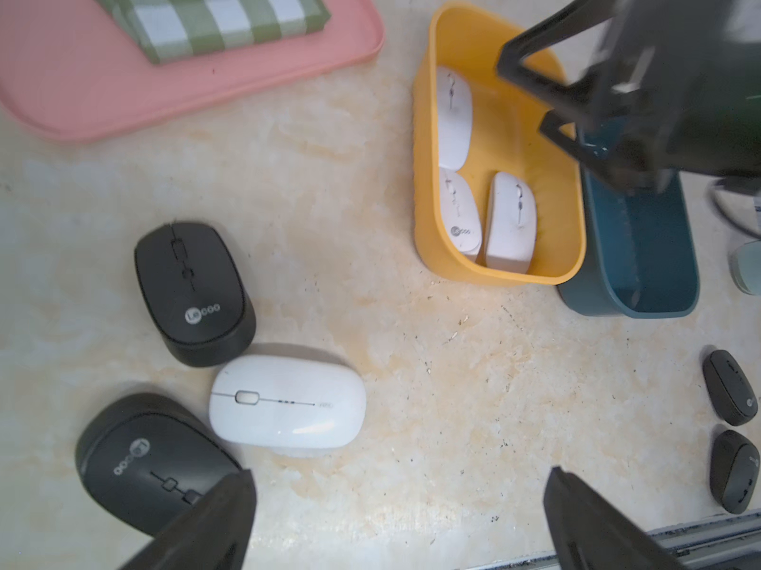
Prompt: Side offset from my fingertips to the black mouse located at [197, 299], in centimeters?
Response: Left by 12.4cm.

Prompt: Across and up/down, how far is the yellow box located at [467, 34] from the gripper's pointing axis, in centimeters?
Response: Right by 7.5cm, up by 16.2cm.

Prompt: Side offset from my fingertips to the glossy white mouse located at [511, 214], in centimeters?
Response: Right by 12.0cm.

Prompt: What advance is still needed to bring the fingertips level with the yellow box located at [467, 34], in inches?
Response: About 12.6in.

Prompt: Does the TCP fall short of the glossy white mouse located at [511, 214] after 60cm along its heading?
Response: Nope.

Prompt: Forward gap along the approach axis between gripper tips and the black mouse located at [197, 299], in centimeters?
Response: About 12.2cm.

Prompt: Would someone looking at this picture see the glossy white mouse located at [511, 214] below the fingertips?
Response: Nope.

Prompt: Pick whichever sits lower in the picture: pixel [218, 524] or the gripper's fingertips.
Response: Pixel [218, 524].

